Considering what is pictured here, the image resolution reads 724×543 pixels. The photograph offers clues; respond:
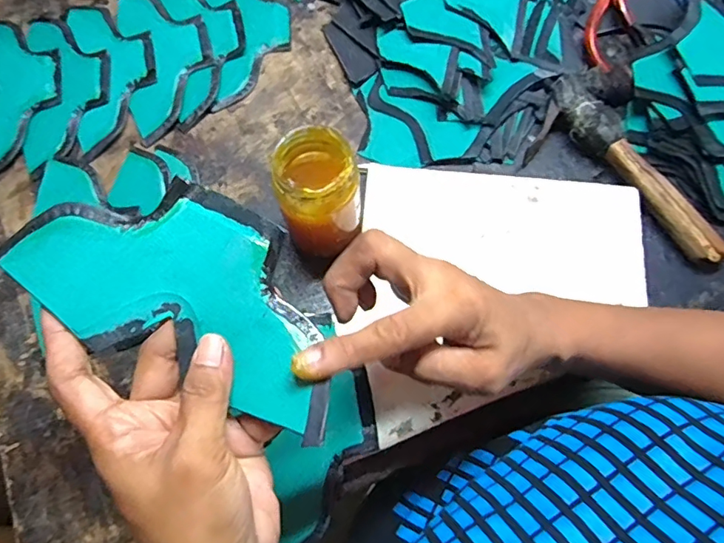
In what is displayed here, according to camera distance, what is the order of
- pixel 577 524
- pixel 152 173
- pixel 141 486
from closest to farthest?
pixel 141 486, pixel 577 524, pixel 152 173

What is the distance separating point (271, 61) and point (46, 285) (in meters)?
0.341

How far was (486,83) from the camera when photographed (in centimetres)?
45.6

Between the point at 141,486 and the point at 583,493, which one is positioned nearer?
the point at 141,486

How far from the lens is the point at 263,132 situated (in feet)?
1.559

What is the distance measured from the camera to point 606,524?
225 mm

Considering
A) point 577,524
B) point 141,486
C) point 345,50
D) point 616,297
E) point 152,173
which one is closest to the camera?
point 141,486

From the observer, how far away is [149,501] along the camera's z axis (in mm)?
203

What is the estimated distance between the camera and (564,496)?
0.240 m

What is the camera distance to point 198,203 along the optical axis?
25.5cm

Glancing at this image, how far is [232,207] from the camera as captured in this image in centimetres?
25.5

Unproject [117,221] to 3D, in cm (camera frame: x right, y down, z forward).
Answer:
(-12.0, -2.5, 25.2)

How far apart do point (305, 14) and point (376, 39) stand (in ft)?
0.290

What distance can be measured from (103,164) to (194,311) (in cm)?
29.3

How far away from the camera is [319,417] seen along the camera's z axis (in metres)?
0.228

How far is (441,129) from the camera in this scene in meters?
0.461

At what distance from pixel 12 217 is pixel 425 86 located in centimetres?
38.2

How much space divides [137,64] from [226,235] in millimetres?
332

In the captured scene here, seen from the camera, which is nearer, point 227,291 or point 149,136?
point 227,291

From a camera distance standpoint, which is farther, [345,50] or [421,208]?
[345,50]

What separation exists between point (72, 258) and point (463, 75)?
0.353 meters

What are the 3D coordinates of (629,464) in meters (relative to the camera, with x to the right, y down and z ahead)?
(0.125, 0.090, 0.241)

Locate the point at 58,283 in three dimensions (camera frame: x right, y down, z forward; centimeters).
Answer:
(-14.5, 0.6, 24.3)
